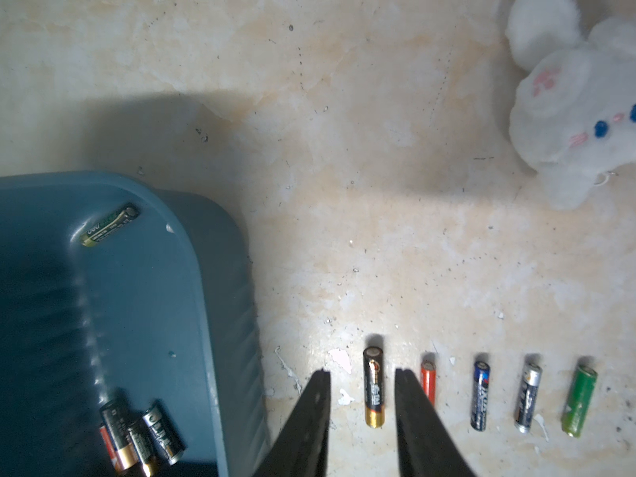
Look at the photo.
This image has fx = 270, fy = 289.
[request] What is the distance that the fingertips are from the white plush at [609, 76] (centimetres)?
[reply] 16.4 centimetres
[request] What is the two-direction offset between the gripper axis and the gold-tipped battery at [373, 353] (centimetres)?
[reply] 1.1 centimetres right; 6.0 centimetres down
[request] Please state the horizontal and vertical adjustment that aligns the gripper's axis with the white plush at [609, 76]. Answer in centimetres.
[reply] 11.2 centimetres right; 9.3 centimetres up
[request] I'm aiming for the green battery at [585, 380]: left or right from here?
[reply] Right
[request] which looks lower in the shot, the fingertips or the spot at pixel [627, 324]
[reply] The fingertips
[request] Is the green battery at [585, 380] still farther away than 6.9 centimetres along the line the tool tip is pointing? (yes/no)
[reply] No
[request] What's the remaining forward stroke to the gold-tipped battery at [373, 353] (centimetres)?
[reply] 6.7 centimetres
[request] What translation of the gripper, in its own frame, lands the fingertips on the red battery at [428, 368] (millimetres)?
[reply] 48 millimetres right; 67 millimetres down; 62 millimetres forward
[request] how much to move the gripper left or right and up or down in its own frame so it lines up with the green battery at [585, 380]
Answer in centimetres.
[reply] 14.4 centimetres right; 6.5 centimetres down
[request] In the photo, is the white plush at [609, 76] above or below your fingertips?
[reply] Above
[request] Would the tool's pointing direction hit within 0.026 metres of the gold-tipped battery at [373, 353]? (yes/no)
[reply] No
